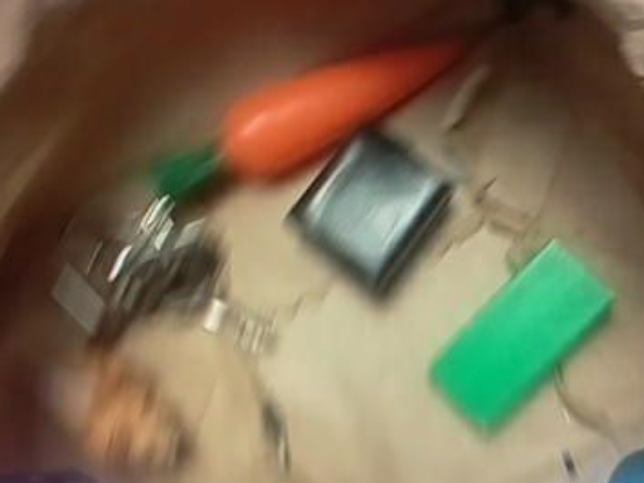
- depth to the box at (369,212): 0.217 m.
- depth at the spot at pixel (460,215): 0.228 m.
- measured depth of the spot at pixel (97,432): 0.207 m.
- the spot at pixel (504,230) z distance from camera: 0.222 m.
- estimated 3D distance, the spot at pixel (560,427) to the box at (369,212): 0.100 m.
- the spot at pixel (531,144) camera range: 0.226 m.
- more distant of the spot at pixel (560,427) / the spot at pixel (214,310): The spot at pixel (214,310).
